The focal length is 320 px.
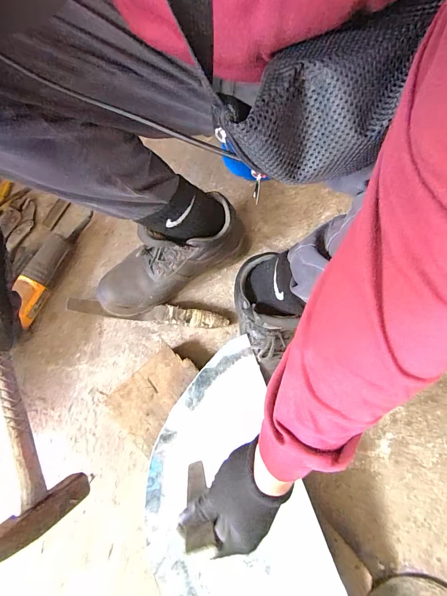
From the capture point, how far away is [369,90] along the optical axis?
0.670ft

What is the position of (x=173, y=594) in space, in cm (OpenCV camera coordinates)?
(-7.8, 46.1, 49.3)

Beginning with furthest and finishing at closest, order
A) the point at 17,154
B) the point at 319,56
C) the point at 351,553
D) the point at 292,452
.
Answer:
the point at 351,553, the point at 17,154, the point at 292,452, the point at 319,56

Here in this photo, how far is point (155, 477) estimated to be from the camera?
491 millimetres

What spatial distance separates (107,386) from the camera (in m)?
0.590

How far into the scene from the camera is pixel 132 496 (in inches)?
21.14

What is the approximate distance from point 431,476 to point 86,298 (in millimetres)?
697

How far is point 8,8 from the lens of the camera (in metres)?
0.270

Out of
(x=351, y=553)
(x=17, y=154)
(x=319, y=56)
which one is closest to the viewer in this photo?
(x=319, y=56)

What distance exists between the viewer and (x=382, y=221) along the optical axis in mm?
193

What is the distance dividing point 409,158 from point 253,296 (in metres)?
0.350

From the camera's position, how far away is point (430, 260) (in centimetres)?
17.7

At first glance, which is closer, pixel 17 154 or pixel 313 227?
pixel 17 154

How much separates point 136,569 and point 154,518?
0.117 m

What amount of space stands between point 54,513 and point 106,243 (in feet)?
1.691

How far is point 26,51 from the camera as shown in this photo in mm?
289

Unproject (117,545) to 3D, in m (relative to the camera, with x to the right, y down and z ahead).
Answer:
(-0.174, 0.404, 0.520)

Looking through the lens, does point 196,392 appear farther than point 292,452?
Yes

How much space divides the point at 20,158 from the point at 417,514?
77.1 centimetres

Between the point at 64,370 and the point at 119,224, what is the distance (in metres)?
0.314

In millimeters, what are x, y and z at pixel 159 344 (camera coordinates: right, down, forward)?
(-122, 89, 608)

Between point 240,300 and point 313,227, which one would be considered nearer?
point 240,300

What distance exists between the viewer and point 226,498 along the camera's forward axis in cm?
31.6
